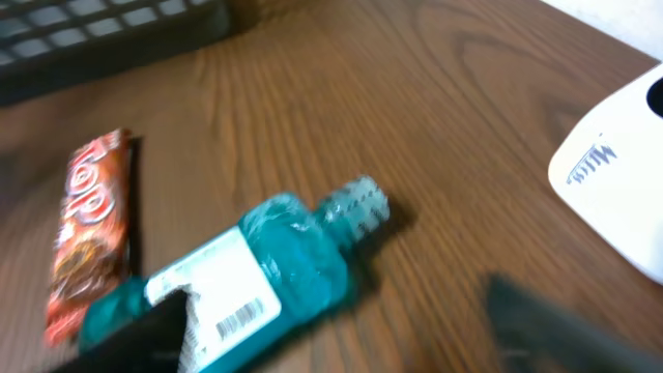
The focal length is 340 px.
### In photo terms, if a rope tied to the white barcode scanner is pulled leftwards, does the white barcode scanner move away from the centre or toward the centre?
toward the centre

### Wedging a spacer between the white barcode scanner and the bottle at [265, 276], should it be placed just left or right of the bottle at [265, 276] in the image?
right

